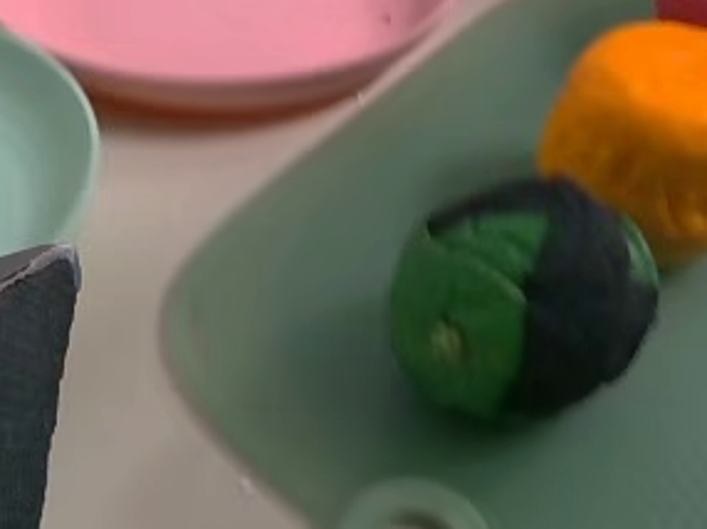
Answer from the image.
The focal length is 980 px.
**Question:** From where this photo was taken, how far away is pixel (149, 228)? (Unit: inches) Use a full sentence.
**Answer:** From where the picture was taken, pixel (149, 228) is about 11.3in away.

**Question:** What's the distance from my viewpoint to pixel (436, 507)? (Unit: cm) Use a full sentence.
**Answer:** Pixel (436, 507) lies at roughly 22.4cm from the camera.

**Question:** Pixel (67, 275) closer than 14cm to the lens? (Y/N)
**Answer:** Y

